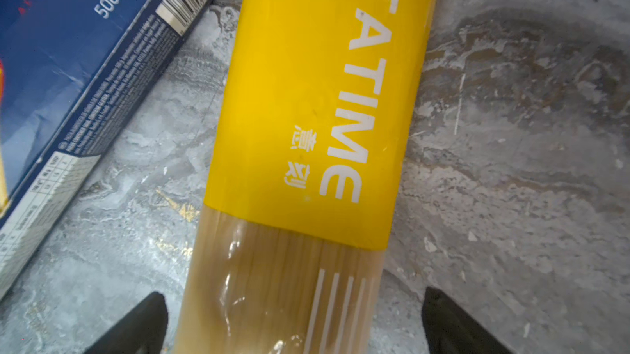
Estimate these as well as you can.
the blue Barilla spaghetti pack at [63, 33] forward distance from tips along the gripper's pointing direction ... 4.8 cm
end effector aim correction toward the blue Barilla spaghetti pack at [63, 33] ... Left 9.1 cm, up 8.3 cm
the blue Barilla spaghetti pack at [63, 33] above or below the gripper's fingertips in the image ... Above
